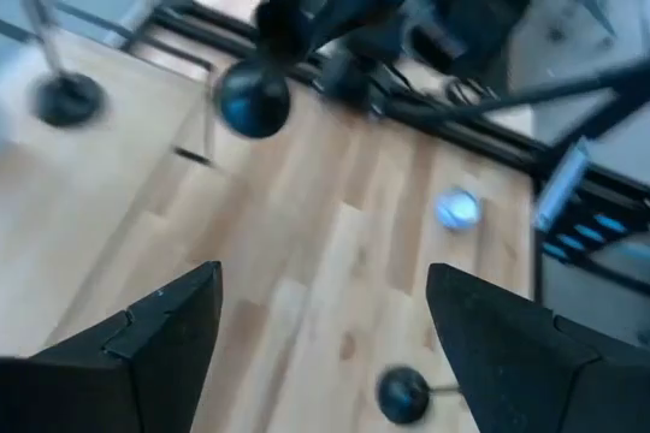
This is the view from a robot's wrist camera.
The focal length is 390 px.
sideways and vertical correction to aim the gripper at the corner candlestick holder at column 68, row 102 in millimetres? Use a full sentence. -> To center the corner candlestick holder on the tool axis, the gripper moves 235 millimeters to the left and 34 millimeters up.
Where along the depth axis is the corner candlestick holder, counting from the camera in millimetres? Use a full sentence. -> The depth of the corner candlestick holder is 386 millimeters.
